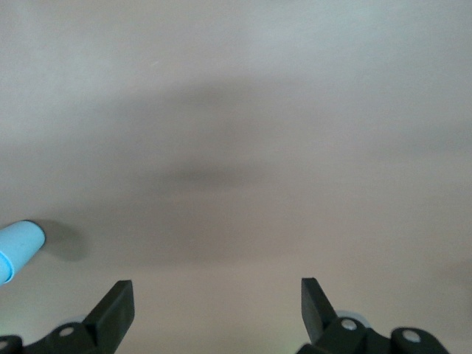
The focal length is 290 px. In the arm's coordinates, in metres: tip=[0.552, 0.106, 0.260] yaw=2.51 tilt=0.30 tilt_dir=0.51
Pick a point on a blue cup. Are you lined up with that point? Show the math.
Blue cup: pixel (18, 251)
Where the gripper would land: (251, 150)
Error right in the picture ≈ -0.355 m
Error up in the picture ≈ -0.150 m
Picture right, in the arm's axes = (cos(yaw), sin(yaw)) = (cos(2.51), sin(2.51)) = (-0.807, 0.590)
Picture up, in the arm's axes = (-sin(yaw), cos(yaw)) = (-0.590, -0.807)
Move = error right × picture right + error up × picture up = -0.355 × (-0.807, 0.590) + (-0.150) × (-0.590, -0.807) = (0.375, -0.088) m
Goal = tip + move = (0.552, 0.106) + (0.375, -0.088) = (0.927, 0.018) m
Distance to move = √(0.375² + (-0.088)²) = 0.385 m
Lined up (within 0.02 m)? 0.385 ≥ 0.02, so no
